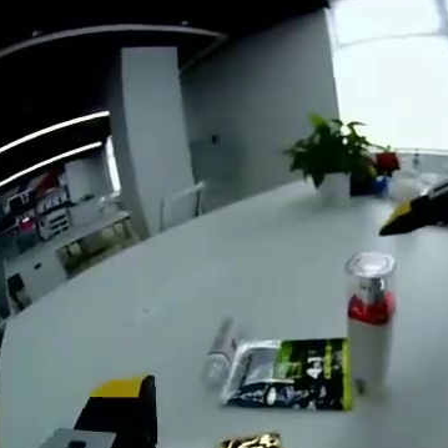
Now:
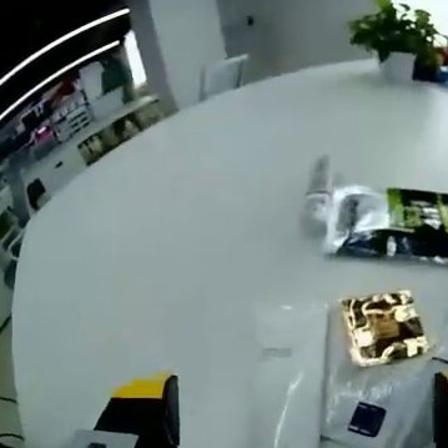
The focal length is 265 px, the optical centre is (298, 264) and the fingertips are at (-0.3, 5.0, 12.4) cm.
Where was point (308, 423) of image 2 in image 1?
out of view
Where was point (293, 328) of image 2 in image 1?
out of view
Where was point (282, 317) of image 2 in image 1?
out of view
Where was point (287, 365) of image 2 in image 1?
out of view
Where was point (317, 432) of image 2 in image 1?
out of view
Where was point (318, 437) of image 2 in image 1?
out of view
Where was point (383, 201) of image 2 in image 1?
[273, 355]
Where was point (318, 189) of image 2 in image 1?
[218, 349]
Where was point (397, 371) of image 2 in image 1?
out of view
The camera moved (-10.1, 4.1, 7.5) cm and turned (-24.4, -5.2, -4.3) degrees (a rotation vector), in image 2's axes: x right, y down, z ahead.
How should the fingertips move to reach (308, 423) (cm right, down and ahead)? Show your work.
Same point in image 1: out of view, so can't triangulate
Depth: about 14.5 cm
Right of the camera: about 0.6 cm
Down from the camera: about 10.0 cm
Offset = (right, down, depth) - fingertips = (0.6, 10.0, 14.5) - (-0.3, 5.0, 12.4) = (0.9, 5.0, 2.1) cm
Between the fingers? no
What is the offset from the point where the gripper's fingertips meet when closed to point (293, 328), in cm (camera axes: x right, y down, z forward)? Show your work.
Same point in image 1: out of view, so can't triangulate
Depth: about 20.6 cm
Right of the camera = (x - centre x) * depth / focal length = (293 - 298) * 20.6 / 265 = -0.4 cm
Down from the camera = (y - centre y) * depth / focal length = (328 - 264) * 20.6 / 265 = 5.0 cm
Offset = (right, down, depth) - fingertips = (-0.4, 5.0, 20.6) - (-0.3, 5.0, 12.4) = (-0.1, 0.0, 8.2) cm
Between the fingers? no
